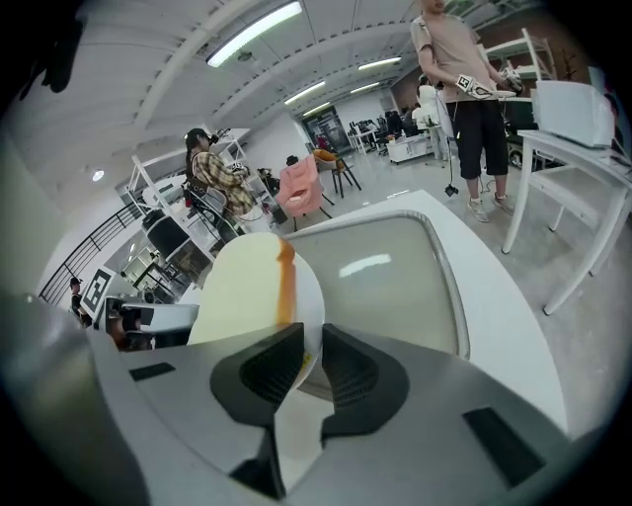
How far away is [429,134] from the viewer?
209.7 cm

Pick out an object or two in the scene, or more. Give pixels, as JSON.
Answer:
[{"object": "bread", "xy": [242, 286]}, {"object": "person", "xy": [464, 78]}]

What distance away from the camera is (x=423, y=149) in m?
2.308

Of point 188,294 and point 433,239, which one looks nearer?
point 433,239

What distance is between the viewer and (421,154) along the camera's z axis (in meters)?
2.380

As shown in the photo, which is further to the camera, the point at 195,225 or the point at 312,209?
the point at 312,209

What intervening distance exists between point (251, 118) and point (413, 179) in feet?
15.873

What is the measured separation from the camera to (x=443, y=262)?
13.5 centimetres

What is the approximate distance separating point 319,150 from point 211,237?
2.027 m

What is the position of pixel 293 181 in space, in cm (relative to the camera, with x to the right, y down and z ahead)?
(-32.7, -110.8, 224.6)

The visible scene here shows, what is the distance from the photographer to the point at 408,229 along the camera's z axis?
20.1 cm

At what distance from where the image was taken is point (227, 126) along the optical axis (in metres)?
3.066

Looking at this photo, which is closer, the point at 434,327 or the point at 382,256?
the point at 434,327

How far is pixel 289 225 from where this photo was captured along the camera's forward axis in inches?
98.91

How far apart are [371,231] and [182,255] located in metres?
0.442

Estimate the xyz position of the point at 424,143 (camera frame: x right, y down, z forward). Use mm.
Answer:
(2223, -2165, 2228)

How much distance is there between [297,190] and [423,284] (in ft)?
7.521

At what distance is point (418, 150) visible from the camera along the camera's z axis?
2350mm
